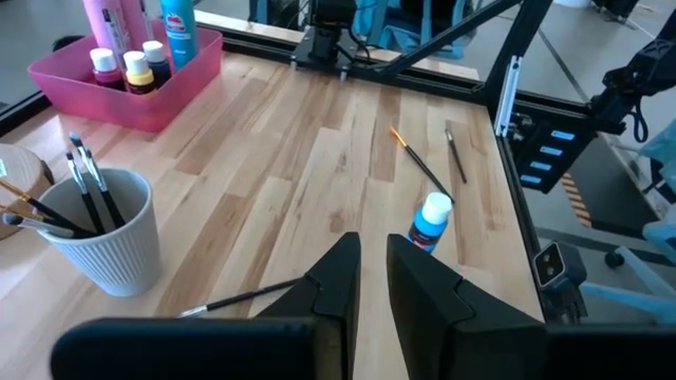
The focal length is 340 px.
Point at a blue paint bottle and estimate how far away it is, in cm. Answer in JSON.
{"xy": [430, 221], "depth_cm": 35.3}
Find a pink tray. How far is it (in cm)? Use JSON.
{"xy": [161, 109], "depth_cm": 50.0}
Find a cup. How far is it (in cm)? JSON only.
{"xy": [116, 258], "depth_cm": 27.9}
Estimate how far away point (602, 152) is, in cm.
240.7
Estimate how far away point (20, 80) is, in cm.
203.7
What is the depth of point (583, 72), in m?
3.239
